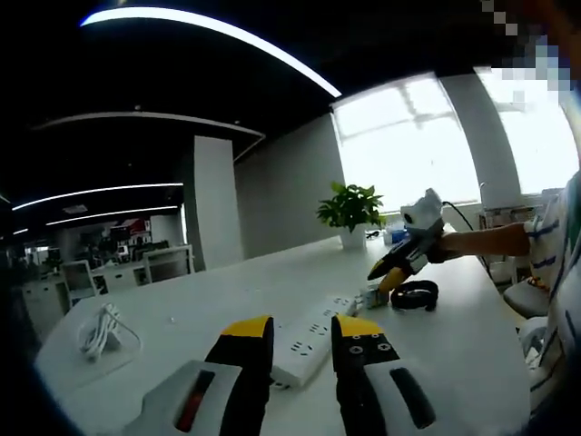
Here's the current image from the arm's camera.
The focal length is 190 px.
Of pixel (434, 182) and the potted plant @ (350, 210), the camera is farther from pixel (434, 182).
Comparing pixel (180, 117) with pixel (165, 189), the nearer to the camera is pixel (180, 117).
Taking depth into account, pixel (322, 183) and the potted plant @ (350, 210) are 1.9 metres apart.
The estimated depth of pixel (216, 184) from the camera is 2.8 metres.
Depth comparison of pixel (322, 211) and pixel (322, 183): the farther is pixel (322, 183).
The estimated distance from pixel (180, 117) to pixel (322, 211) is 2.4 metres.
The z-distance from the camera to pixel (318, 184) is 2.8 metres.
